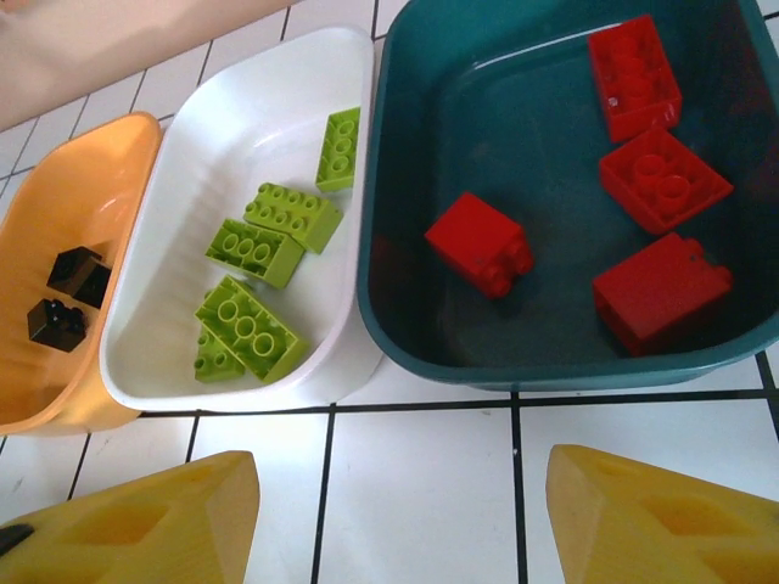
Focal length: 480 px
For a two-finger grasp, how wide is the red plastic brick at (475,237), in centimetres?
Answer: 4.7
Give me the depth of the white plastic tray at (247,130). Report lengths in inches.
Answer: 14.6
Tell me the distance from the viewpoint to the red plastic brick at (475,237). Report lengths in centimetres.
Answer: 23.2
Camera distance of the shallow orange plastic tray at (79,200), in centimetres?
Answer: 43.0
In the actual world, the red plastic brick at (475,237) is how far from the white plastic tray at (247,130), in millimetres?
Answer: 229
